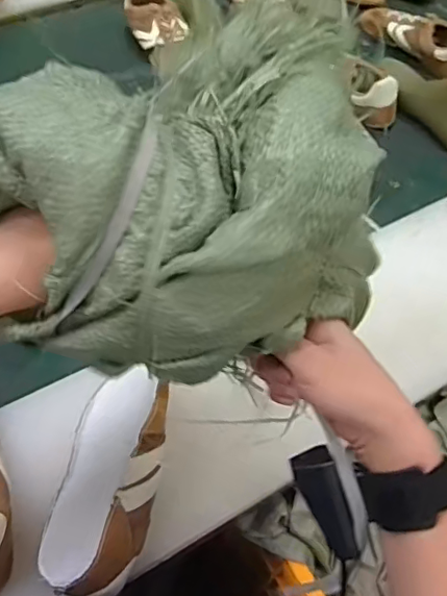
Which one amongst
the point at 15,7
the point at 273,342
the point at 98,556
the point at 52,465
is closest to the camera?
the point at 273,342

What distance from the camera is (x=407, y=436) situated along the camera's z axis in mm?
348

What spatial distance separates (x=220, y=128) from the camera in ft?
1.060

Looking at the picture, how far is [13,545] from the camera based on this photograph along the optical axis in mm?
563

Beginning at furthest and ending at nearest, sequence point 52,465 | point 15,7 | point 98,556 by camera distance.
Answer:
point 15,7
point 52,465
point 98,556

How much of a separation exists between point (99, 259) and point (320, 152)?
0.413 ft

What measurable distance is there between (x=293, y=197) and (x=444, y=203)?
0.749m

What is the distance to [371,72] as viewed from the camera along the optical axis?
3.670 feet

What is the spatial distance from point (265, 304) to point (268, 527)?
1.569ft

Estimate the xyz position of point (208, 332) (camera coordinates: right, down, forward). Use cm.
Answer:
(-0.8, 2.0, 32.1)

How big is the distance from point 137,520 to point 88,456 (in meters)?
0.090

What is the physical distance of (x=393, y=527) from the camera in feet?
1.154

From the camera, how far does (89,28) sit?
52.22 inches

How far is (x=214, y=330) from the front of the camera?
0.321 meters

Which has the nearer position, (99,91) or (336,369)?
(99,91)

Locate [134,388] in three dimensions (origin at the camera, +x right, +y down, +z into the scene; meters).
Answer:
(-0.100, 0.102, 0.646)

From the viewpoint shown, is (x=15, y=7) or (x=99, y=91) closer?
(x=99, y=91)

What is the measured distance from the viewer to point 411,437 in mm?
348

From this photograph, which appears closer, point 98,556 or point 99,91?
point 99,91

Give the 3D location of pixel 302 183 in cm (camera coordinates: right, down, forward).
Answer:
(3.9, -5.7, 30.3)

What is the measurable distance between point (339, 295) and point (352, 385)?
0.181ft

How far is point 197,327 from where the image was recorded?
318mm

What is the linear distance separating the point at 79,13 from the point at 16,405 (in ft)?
3.287
